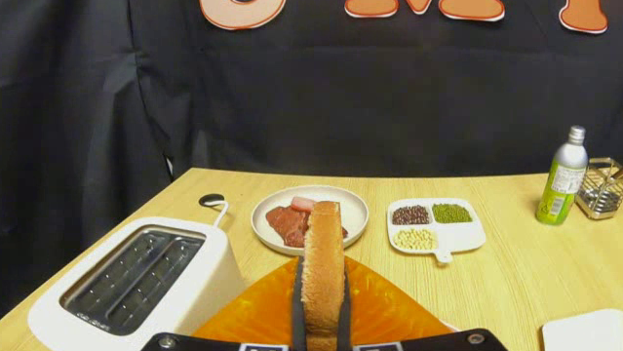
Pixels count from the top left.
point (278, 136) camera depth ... 905 mm
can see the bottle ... yes
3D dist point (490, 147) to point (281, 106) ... 572 mm
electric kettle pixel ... no electric kettle in this image
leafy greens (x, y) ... not in this picture
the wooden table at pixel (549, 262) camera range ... 387 mm
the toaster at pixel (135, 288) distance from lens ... 229 mm
